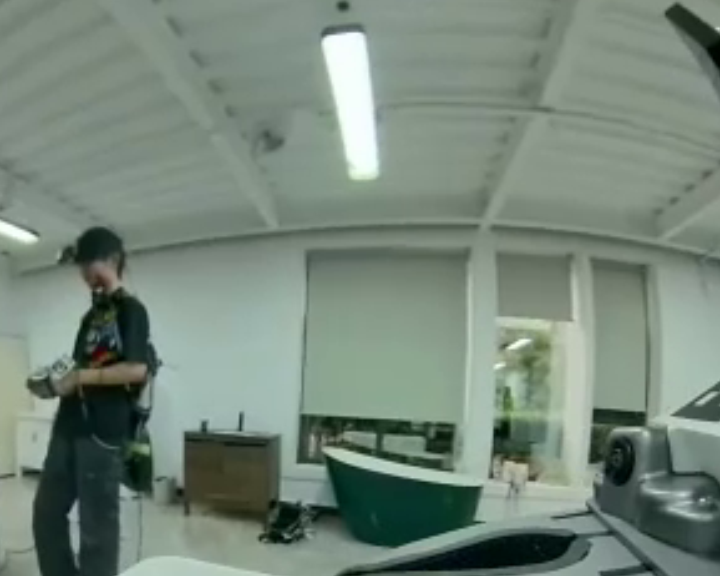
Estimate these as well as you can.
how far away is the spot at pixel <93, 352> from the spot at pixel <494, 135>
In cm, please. 292cm
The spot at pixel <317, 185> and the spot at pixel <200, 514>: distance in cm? 311cm
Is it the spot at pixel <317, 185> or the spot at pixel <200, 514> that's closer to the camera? the spot at pixel <200, 514>
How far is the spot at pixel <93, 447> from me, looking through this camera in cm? 116cm
